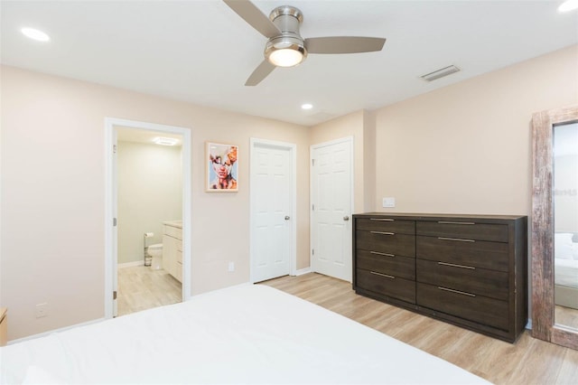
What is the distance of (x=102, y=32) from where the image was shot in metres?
1.96

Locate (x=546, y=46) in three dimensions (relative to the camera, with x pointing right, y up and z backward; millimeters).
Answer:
(2207, 1249, -2252)

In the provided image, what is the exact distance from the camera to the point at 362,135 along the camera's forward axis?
12.3ft

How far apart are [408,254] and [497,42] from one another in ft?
6.90

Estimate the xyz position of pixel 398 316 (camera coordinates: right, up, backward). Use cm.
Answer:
(116, -132, -279)

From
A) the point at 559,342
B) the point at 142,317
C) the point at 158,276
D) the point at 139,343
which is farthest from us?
the point at 158,276

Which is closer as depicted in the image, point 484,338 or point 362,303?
point 484,338

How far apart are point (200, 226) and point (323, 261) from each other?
2.07 meters

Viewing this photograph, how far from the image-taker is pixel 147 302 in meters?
3.32

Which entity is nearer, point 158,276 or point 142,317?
point 142,317

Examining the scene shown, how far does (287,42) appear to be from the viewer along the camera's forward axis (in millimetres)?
1635

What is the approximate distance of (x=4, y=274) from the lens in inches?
91.8

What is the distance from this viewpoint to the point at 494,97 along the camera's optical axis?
269 centimetres

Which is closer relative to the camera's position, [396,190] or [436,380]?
[436,380]

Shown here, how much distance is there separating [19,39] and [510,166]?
4394 millimetres

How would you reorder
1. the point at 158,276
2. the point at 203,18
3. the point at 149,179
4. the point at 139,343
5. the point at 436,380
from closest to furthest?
the point at 436,380 → the point at 139,343 → the point at 203,18 → the point at 158,276 → the point at 149,179

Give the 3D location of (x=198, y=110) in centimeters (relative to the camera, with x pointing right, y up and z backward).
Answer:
(-120, 108, -349)

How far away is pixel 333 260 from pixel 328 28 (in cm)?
323

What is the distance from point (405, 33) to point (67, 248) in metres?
3.62

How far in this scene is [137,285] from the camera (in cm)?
404

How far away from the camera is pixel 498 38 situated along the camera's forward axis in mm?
2115

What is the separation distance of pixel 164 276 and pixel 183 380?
162 inches

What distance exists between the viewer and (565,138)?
2248 mm
